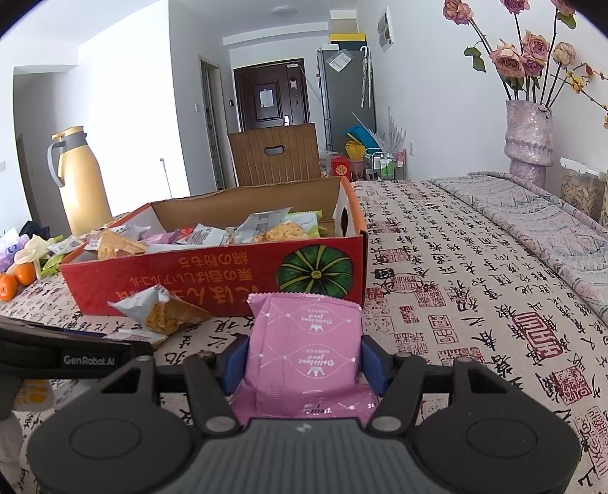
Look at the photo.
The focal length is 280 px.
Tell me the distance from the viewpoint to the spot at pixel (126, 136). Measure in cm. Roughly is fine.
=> About 229 cm
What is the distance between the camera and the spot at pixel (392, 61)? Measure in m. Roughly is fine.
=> About 1.64 m
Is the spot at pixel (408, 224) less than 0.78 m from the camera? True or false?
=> True
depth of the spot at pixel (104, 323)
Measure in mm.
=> About 244 mm
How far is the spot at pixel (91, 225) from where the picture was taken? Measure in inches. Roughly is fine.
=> About 23 in
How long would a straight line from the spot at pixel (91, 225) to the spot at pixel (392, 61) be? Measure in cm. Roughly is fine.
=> About 221 cm
